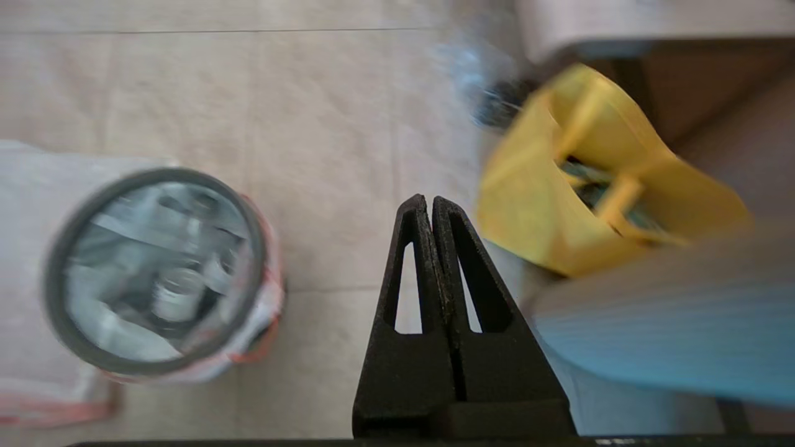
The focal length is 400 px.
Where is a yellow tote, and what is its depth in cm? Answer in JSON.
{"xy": [581, 121], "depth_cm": 55.0}
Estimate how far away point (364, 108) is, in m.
0.884
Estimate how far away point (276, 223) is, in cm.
79.1
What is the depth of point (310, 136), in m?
0.852
